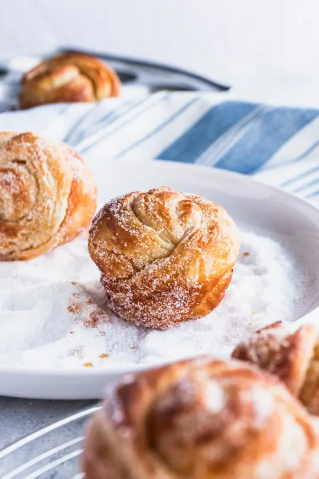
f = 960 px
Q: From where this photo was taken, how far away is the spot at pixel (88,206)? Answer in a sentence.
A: Its depth is about 0.569 m.
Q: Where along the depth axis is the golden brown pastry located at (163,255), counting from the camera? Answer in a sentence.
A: It's 0.483 m away.
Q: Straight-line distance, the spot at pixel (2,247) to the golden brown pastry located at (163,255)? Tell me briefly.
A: Straight line: 0.111 m.
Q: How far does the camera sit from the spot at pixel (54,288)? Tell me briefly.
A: Somewhere near 0.509 m.
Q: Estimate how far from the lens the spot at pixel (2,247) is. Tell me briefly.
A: About 0.545 m.
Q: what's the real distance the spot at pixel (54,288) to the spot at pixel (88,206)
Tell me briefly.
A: Just about 0.076 m.
